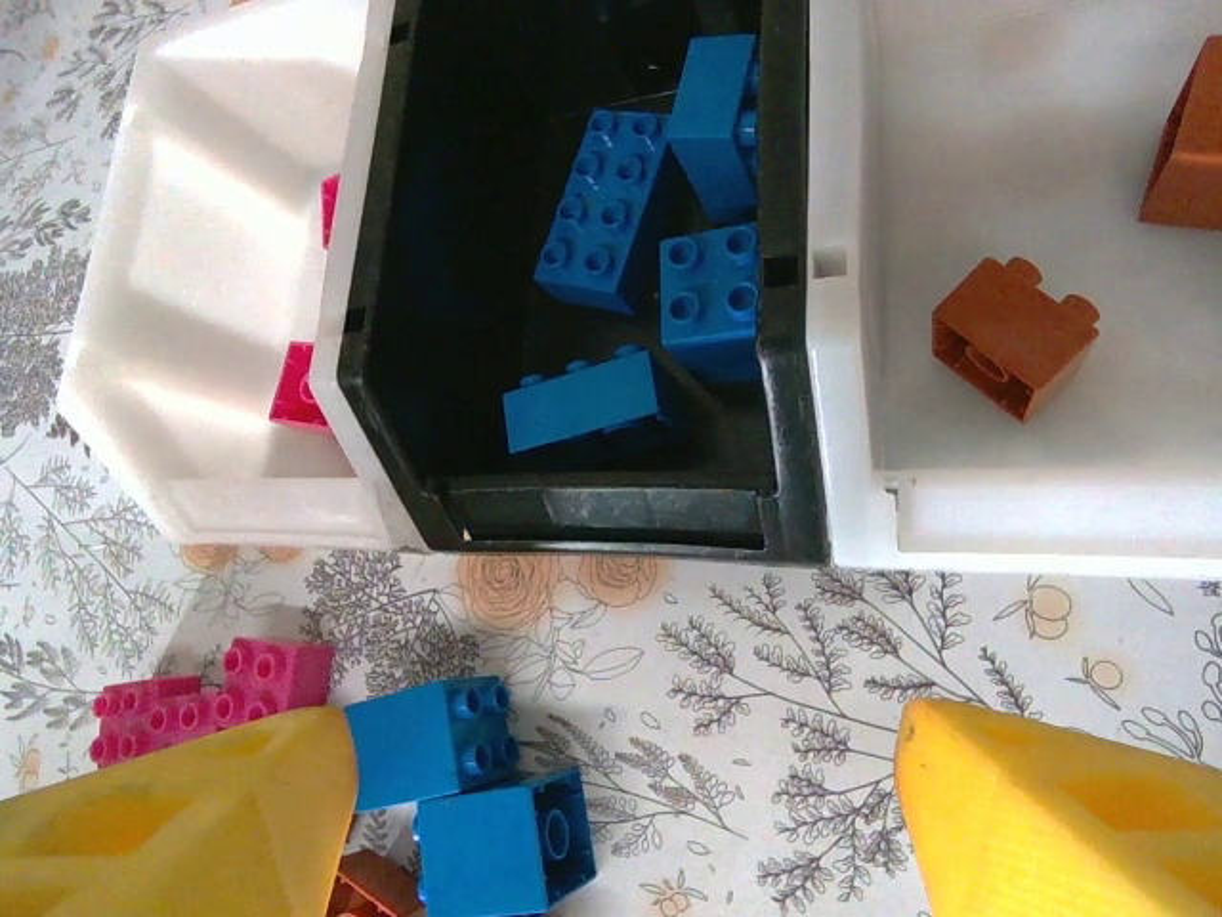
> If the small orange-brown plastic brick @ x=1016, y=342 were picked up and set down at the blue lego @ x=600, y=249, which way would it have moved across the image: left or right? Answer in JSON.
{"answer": "left"}
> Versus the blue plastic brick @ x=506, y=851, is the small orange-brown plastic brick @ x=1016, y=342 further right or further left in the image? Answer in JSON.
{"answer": "right"}
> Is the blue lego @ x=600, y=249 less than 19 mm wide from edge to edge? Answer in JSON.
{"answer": false}
